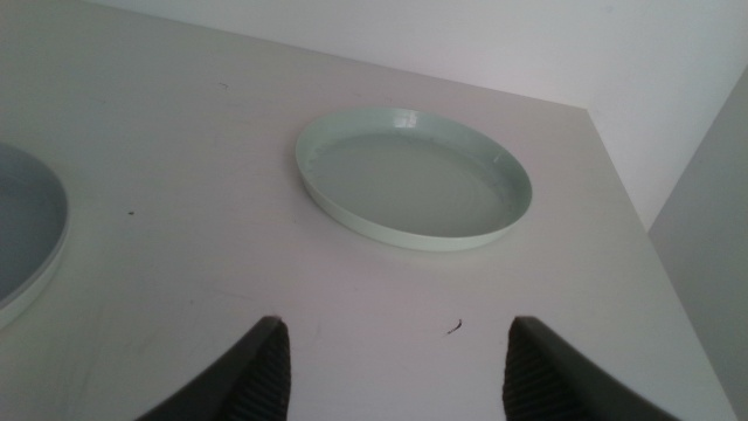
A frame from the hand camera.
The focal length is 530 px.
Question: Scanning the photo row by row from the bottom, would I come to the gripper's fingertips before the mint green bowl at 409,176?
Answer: Yes.

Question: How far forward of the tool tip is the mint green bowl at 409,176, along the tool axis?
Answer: 31.2 cm.

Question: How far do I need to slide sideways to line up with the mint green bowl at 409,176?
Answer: Right by 2.3 cm.

